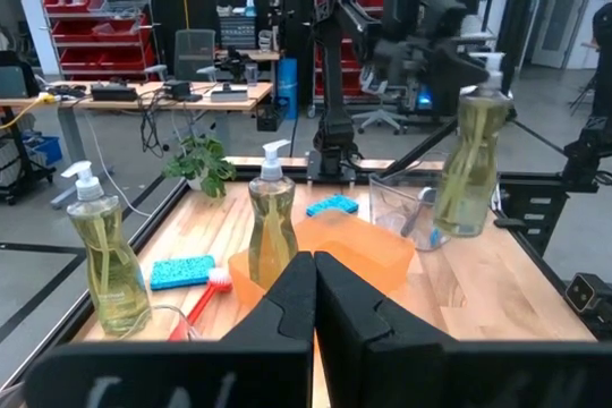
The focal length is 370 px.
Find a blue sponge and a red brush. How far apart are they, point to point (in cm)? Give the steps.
Blue sponge: pixel (179, 272), depth: about 61.8 cm
Red brush: pixel (219, 278), depth: about 57.7 cm
Offset in the image plane: about 7.4 cm
Depth offset = 61.8 - 57.7 = 4.1 cm
Straight-line distance = sqrt(offset in the image plane^2 + depth offset^2) = sqrt(7.4^2 + 4.1^2) = 8.5 cm
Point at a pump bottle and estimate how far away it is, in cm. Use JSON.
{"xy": [116, 283], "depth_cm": 48.4}
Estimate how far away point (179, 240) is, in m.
0.73
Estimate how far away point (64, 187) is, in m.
2.96
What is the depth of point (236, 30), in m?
4.46
